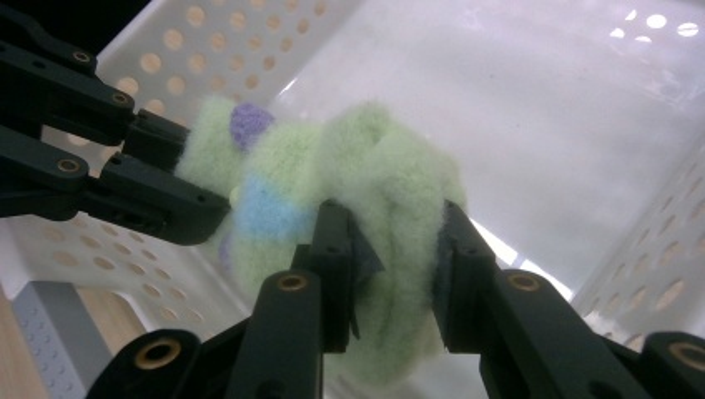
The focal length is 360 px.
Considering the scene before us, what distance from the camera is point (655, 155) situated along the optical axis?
15.2cm

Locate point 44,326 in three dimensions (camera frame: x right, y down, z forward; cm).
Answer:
(-9.3, 3.9, 10.9)

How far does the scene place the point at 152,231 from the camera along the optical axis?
0.102m

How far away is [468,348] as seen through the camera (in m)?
0.076

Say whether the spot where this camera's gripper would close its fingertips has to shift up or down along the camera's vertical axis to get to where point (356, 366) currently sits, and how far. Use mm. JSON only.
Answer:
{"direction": "down", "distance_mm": 35}

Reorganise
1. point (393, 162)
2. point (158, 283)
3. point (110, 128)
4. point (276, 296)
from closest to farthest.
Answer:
1. point (276, 296)
2. point (393, 162)
3. point (110, 128)
4. point (158, 283)

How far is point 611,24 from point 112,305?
306 mm

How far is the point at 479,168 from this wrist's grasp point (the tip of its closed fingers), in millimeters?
83

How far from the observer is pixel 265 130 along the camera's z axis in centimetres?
10.1

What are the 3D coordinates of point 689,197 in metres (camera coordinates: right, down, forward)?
(0.103, -0.001, 0.110)

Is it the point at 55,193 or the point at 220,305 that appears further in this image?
the point at 220,305

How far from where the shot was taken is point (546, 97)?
17.5 cm

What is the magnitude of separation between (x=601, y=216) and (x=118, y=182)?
0.180 m

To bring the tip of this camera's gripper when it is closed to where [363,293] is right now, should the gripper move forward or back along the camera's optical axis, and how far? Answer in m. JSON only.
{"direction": "back", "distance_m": 0.025}

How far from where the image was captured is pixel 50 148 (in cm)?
10.2

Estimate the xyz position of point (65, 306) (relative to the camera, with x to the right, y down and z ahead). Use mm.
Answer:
(-94, 35, 118)

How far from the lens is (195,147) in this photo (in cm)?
11.1

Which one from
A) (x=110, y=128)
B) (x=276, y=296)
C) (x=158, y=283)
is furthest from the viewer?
(x=158, y=283)

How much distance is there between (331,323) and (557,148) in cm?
14.3

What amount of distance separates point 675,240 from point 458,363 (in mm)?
86

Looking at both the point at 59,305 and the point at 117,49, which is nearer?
the point at 59,305

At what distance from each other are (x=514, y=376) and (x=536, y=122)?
0.466 ft

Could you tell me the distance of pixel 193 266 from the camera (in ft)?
0.651

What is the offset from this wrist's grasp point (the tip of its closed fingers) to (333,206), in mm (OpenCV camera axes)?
(-13, -5, -22)

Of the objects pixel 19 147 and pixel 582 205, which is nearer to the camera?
pixel 19 147

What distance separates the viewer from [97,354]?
110mm

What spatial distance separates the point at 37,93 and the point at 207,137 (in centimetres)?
6.8
